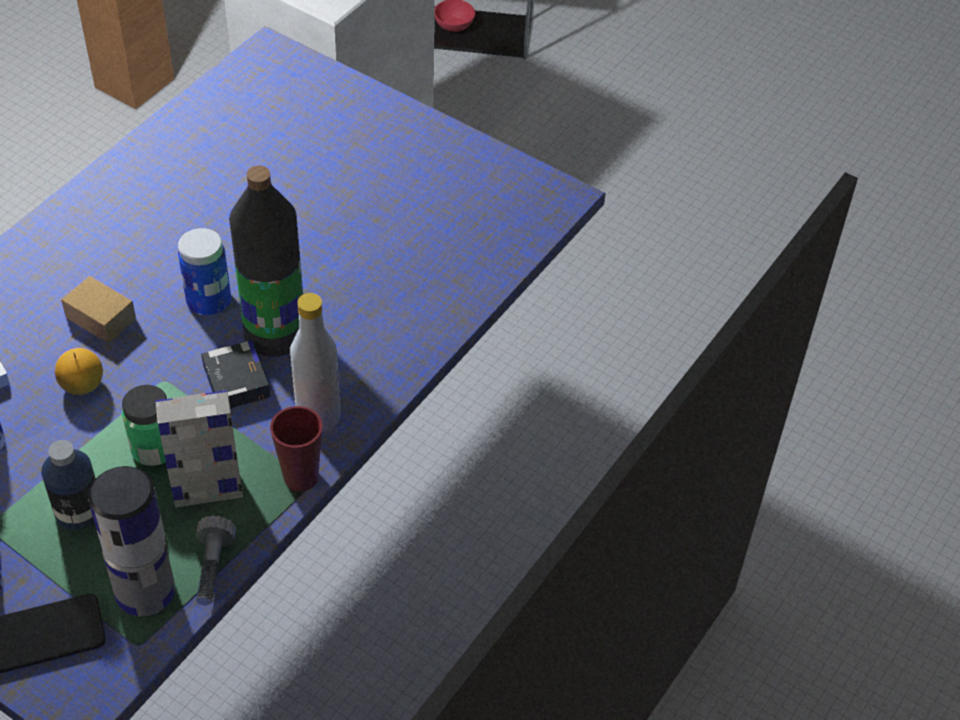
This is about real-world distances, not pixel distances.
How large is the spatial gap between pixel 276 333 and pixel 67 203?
0.454 metres

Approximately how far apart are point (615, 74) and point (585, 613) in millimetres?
2195

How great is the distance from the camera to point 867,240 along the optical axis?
11.669ft

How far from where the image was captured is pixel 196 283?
2192 mm

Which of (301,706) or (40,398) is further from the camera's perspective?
(301,706)

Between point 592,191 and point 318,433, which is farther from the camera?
point 592,191

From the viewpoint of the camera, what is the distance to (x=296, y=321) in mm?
2174

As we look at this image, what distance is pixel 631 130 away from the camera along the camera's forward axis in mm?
3767

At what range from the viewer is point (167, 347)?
2.211 meters

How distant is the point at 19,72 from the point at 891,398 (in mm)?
2198

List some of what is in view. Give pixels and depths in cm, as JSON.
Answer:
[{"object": "bottle", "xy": [267, 264], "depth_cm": 206.1}]

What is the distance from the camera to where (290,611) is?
2.901 meters

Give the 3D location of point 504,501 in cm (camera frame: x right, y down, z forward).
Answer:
(4.8, 27.6, 307.2)

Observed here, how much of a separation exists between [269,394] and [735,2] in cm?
237.3

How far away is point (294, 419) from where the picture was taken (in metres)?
2.024

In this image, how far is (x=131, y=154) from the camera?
8.062 feet

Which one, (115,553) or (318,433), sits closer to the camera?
(115,553)

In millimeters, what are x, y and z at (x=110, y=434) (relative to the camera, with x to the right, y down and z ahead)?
(-495, 100, 2109)
